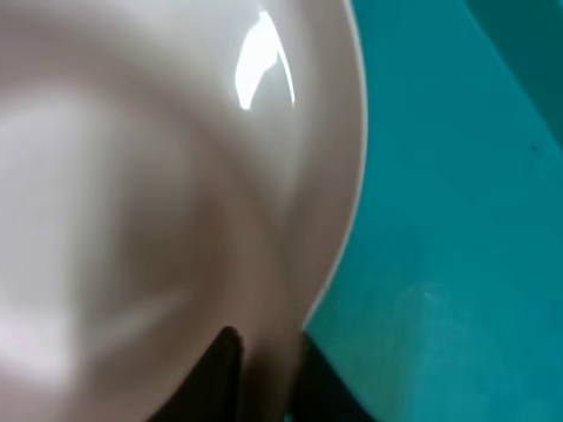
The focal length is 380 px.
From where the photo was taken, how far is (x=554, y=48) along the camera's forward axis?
4.31 inches

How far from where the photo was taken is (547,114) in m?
0.12

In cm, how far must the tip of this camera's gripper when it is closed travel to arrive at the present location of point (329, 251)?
4.3

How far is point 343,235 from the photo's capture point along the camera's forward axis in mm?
126

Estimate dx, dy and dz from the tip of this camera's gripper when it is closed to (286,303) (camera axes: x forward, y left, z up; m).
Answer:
(0.033, -0.006, 0.003)

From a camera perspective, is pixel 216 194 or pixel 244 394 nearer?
pixel 244 394

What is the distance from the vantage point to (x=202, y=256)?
125 mm

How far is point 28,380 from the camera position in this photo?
12.4 centimetres

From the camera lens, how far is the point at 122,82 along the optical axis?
4.47 inches

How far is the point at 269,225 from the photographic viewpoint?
12.5 cm

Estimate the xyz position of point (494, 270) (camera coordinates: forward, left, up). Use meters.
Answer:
(0.132, -0.072, -0.020)

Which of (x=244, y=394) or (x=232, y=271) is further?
(x=232, y=271)

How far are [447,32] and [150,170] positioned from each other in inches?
3.97

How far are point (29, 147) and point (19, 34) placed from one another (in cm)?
3.3

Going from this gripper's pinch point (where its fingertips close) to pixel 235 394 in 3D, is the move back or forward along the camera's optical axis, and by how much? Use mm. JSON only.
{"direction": "back", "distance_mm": 20}

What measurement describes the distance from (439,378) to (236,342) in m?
0.09

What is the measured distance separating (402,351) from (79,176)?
12.4 cm

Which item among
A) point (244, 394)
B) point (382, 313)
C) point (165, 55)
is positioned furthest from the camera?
point (382, 313)

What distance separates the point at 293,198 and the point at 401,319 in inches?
2.24

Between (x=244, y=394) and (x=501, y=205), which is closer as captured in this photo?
(x=244, y=394)

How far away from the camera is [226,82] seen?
0.377 ft

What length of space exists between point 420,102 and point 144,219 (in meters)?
0.10

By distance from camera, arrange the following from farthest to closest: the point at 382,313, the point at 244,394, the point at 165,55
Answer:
1. the point at 382,313
2. the point at 165,55
3. the point at 244,394

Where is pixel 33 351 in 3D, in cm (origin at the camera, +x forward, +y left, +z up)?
(12.4, 8.4, -4.7)

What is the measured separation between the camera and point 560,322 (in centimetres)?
13.6

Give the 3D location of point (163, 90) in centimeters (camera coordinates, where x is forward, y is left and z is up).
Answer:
(11.5, 3.6, 3.7)

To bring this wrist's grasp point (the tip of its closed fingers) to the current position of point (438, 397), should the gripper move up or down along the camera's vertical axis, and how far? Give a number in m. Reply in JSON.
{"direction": "down", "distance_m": 0.034}
